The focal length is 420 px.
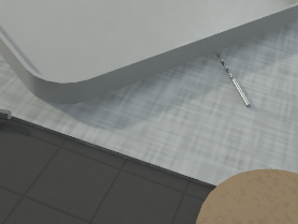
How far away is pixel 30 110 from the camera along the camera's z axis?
23.9 cm

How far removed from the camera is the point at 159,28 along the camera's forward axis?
0.309 m

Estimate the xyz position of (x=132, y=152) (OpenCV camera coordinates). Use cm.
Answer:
(-0.9, 2.2, 22.4)

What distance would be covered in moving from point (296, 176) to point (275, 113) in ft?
0.169

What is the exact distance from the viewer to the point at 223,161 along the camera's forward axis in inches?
8.89

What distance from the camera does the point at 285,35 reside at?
32.6 centimetres

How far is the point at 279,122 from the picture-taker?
0.253 m

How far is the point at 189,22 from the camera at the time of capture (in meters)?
0.320

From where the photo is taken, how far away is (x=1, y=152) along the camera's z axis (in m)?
0.218

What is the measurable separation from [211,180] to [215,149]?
2.2cm

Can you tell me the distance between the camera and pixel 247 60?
0.973 ft

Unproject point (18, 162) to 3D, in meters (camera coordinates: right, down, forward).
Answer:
(-0.066, 0.026, 0.215)

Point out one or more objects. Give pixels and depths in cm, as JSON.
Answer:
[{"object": "tray", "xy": [117, 3], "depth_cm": 32.8}]
